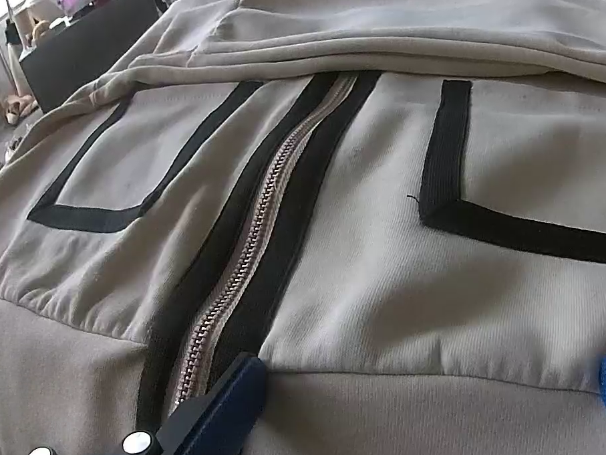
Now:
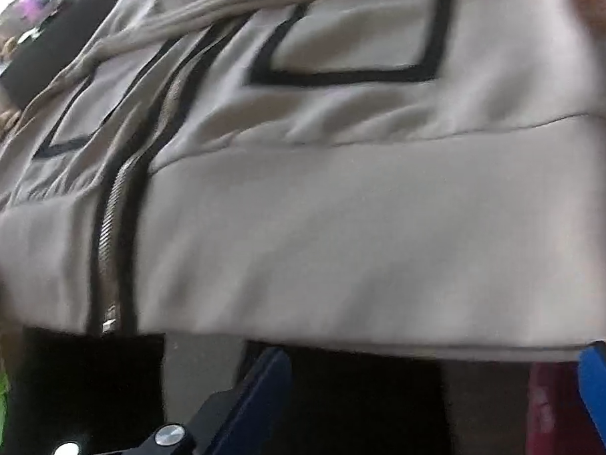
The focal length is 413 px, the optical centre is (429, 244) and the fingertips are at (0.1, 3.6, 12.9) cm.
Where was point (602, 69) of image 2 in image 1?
out of view
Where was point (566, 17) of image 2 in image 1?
out of view
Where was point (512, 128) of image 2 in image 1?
out of view
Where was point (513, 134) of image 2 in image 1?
out of view
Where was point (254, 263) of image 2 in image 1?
out of view
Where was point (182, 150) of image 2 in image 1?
[337, 350]
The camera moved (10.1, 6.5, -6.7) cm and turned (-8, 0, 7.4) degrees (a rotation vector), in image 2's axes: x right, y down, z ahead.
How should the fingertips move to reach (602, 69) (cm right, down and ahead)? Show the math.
Same point in image 1: out of view, so can't triangulate
Estimated depth ≈ 16.2 cm
Right of the camera ≈ 7.8 cm
Down from the camera ≈ -7.9 cm
Offset = (right, down, depth) - fingertips = (7.8, -7.9, 16.2) - (0.1, 3.6, 12.9) = (7.7, -11.5, 3.3) cm
Between the fingers? no
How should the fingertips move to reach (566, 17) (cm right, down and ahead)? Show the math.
Same point in image 1: out of view, so can't triangulate
Estimated depth ≈ 18.7 cm
Right of the camera ≈ 7.3 cm
Down from the camera ≈ -12.1 cm
Offset = (right, down, depth) - fingertips = (7.3, -12.1, 18.7) - (0.1, 3.6, 12.9) = (7.2, -15.7, 5.8) cm
Between the fingers? no
